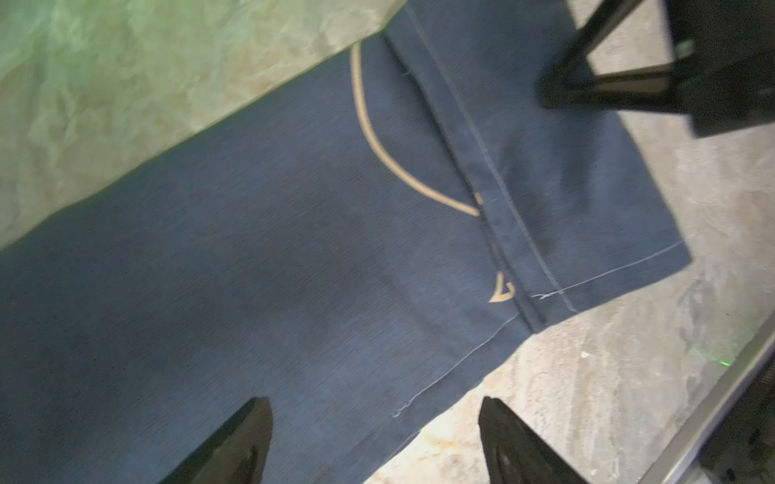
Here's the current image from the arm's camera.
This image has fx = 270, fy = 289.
| finger alignment to the cloth at pixel 329,259 | left by 0.033 meters and up by 0.004 meters |
| the cloth at pixel 329,259 depth estimate | 0.171 meters |
